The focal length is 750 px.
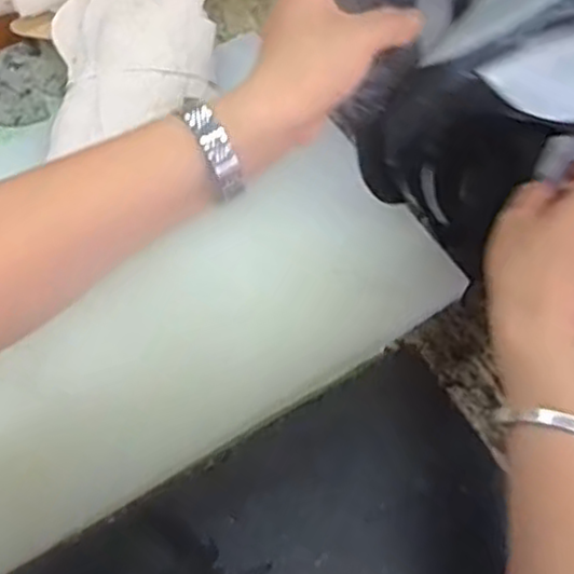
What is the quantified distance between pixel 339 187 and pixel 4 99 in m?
0.278

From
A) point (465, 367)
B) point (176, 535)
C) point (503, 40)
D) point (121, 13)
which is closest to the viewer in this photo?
point (503, 40)

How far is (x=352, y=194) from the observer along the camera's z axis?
471 mm

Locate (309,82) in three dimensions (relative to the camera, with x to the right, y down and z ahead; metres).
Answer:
(0.011, -0.100, 0.357)

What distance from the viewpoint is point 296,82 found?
0.355 m

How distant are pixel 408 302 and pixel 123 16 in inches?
11.74

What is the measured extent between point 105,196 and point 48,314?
6.7 centimetres

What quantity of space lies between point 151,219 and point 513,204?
0.192 metres

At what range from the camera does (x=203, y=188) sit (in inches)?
14.31

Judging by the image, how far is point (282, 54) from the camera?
353 millimetres

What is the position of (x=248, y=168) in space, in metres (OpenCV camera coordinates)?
(-0.019, -0.060, 0.370)

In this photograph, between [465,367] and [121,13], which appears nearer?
[465,367]

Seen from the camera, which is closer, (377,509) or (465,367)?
(377,509)

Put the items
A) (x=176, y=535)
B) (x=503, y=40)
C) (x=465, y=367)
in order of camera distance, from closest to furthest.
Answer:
(x=503, y=40)
(x=176, y=535)
(x=465, y=367)

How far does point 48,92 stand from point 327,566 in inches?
15.23

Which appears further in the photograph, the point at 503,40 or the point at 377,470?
the point at 377,470

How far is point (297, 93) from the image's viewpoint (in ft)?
1.169

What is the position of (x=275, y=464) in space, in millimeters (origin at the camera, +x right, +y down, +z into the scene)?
(-8, 95, 431)

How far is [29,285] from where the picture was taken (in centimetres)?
33.6

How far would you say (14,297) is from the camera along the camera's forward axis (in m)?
0.333

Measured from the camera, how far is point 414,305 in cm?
48.8

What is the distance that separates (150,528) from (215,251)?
0.164 metres

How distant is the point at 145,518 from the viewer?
0.411m
